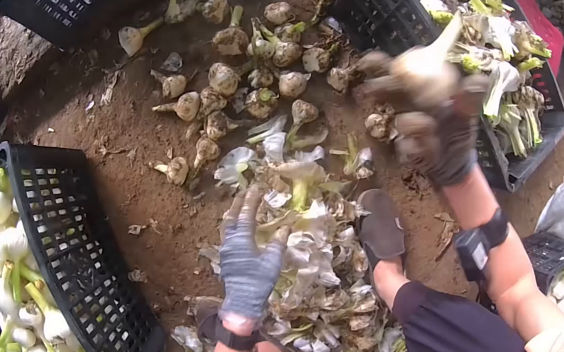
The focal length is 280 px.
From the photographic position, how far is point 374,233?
486 mm

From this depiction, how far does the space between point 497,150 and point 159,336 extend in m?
0.662

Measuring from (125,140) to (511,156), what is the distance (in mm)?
717

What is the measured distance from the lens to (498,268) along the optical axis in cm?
25.9

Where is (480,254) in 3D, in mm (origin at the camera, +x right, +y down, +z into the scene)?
(229, 84, 253)

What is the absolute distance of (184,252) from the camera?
1.636 ft

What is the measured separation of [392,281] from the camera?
439 mm

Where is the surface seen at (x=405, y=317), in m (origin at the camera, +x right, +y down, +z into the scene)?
(0.175, 0.197, 0.329)

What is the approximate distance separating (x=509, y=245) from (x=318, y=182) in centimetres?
31.8

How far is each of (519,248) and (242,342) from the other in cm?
37.9

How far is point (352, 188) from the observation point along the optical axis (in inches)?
20.72

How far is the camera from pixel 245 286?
0.305m

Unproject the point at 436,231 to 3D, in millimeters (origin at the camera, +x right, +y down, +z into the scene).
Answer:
(350, 118, 556)

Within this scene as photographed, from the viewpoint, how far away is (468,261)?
0.838ft

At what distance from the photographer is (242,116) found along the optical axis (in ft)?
1.702

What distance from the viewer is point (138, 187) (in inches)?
19.41
